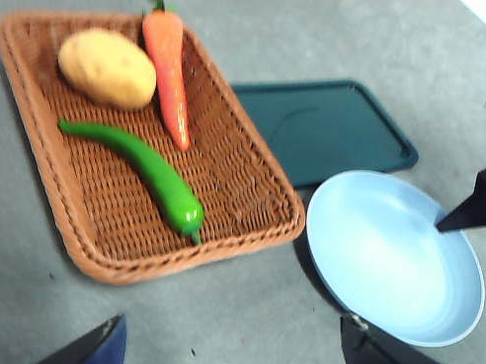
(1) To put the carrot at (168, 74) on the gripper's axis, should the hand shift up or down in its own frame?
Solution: up
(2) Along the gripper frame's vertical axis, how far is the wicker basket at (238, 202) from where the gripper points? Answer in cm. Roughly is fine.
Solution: 4 centimetres down
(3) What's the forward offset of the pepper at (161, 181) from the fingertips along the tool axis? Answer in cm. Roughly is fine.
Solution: 26 centimetres
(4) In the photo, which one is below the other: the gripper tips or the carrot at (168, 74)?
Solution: the gripper tips
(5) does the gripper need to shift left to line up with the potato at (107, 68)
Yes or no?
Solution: yes
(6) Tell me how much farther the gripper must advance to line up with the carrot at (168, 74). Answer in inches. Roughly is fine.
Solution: 14 inches
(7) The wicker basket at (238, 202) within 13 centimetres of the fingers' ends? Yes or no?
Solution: no
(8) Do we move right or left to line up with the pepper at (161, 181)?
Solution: left
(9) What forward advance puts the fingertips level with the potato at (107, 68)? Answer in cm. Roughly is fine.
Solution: 32 centimetres
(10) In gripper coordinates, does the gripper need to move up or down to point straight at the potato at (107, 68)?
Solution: up
